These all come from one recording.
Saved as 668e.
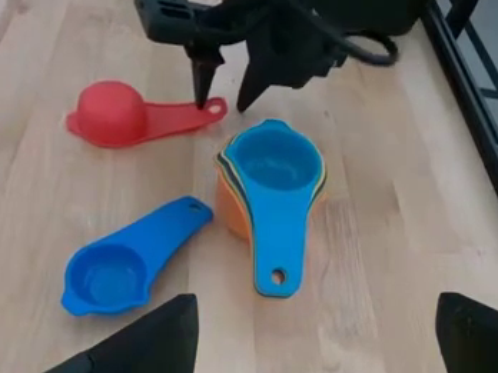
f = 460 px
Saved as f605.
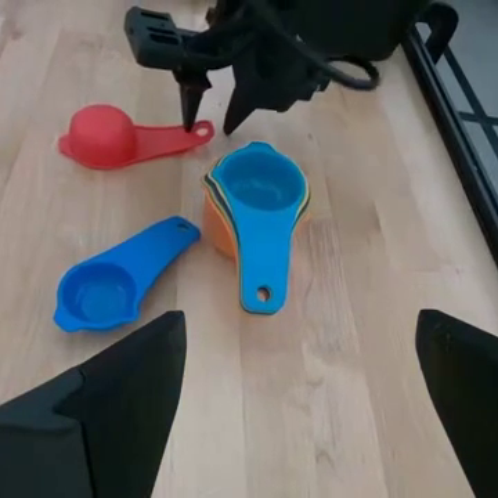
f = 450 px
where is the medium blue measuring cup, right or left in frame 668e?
left
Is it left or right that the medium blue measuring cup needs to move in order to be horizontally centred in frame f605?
right
